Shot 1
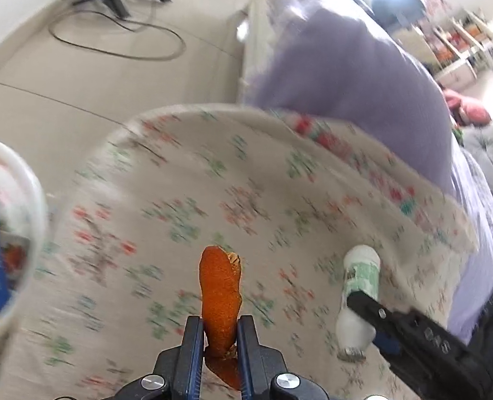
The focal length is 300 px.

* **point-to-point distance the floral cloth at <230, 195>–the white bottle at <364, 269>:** 15 cm
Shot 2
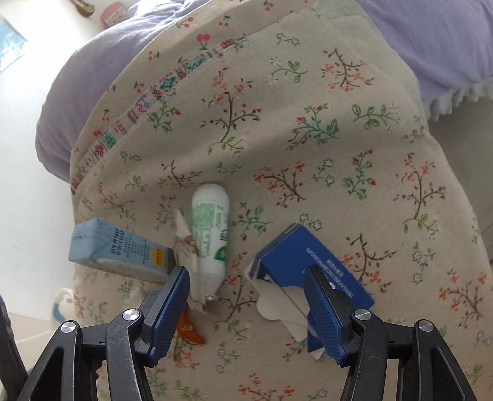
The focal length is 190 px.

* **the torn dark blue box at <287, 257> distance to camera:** 17 cm
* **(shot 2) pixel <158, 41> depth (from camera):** 15 cm
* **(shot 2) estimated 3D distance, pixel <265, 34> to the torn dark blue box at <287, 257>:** 21 cm
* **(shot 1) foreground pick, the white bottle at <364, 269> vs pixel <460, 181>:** the white bottle at <364, 269>
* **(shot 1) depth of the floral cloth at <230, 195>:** 30 cm
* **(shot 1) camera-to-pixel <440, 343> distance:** 13 cm
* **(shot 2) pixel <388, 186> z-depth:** 18 cm
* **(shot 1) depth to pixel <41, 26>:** 63 cm
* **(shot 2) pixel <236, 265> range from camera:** 21 cm
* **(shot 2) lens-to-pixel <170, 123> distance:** 19 cm
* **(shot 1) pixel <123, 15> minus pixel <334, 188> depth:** 54 cm
